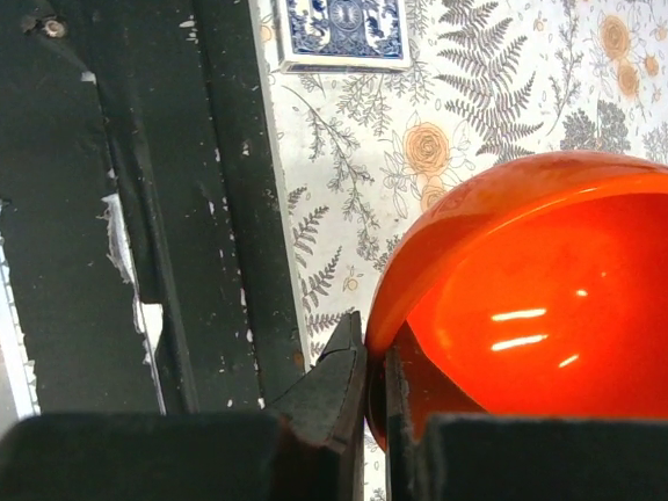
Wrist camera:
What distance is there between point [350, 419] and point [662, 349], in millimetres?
126 mm

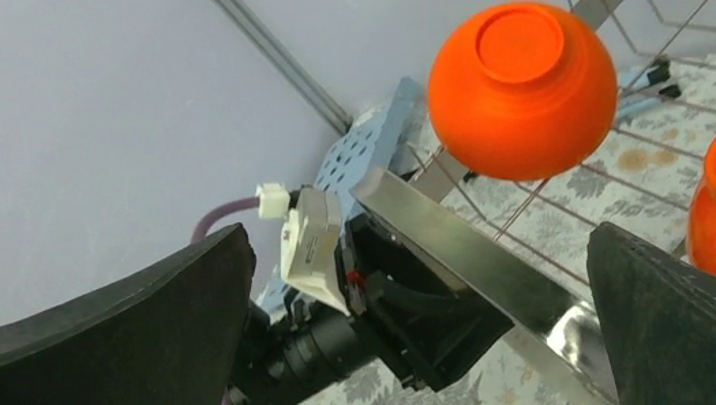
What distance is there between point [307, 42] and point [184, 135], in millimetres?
278 mm

